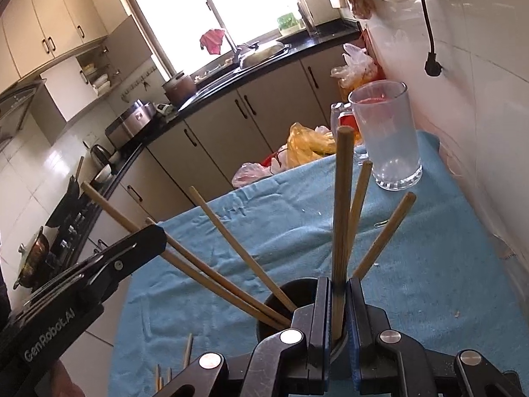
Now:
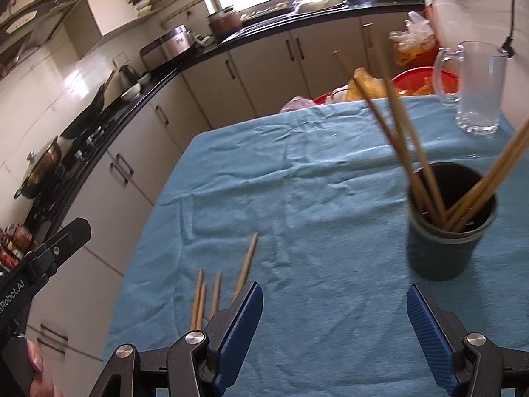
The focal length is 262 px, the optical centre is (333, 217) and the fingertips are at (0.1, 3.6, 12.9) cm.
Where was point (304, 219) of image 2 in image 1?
[224, 320]
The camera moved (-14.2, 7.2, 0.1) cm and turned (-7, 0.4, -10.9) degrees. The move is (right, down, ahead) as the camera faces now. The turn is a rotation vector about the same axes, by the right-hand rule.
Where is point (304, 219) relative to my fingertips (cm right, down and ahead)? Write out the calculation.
In image 1: (224, 320)
Lens distortion: too large to triangulate
Depth by eye ≈ 34.6 cm
Right of the camera = (x − centre x) × depth ÷ focal length = (304 − 333) × 34.6 ÷ 262 = -3.8 cm
Down from the camera = (y − centre y) × depth ÷ focal length = (219 − 217) × 34.6 ÷ 262 = 0.3 cm
From the fingertips = (right, down, depth) − fingertips = (-3.8, 0.3, 34.6) − (0.1, 3.6, 12.9) = (-3.9, -3.3, 21.7) cm
If I closed now, would that point be between the fingertips? no
